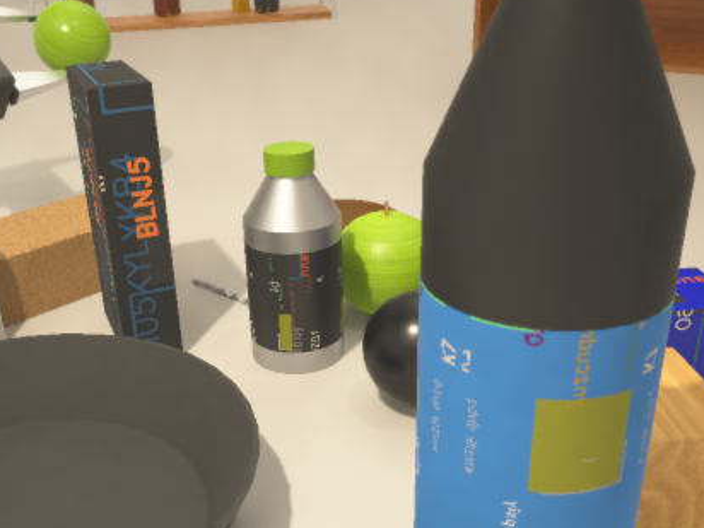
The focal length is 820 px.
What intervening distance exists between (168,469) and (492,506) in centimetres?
20.5

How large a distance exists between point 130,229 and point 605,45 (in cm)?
33.0

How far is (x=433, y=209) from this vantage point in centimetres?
24.1

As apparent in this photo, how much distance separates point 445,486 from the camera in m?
0.266

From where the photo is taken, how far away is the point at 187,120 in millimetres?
1150

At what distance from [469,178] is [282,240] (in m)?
0.251

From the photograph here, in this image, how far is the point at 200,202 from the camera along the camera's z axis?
0.812 m

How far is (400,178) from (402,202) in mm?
78

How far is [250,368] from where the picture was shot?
0.507m

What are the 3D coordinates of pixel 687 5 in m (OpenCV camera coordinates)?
(0.586, -0.451, 1.510)

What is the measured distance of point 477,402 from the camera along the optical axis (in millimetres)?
245

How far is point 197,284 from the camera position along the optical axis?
620 mm

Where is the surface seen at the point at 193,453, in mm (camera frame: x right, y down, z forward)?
(-81, 97, 410)

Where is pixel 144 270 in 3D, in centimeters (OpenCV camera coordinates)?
(-12.7, 0.4, 49.1)

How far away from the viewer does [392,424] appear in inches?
17.69

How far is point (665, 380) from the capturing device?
1.240ft
